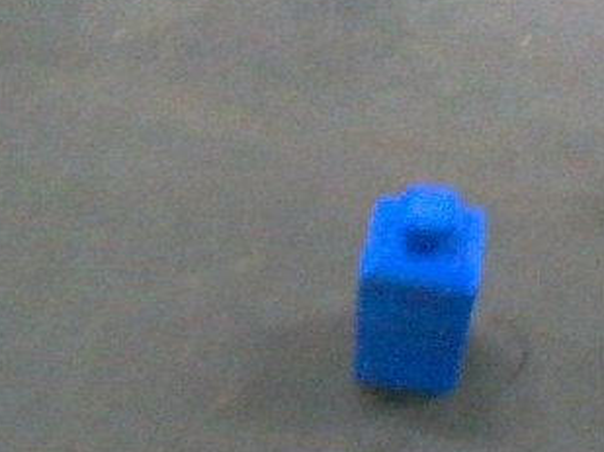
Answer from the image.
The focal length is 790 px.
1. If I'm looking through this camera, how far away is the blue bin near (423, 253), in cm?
~30.1 cm
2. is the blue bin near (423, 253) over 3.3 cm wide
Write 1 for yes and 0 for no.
1
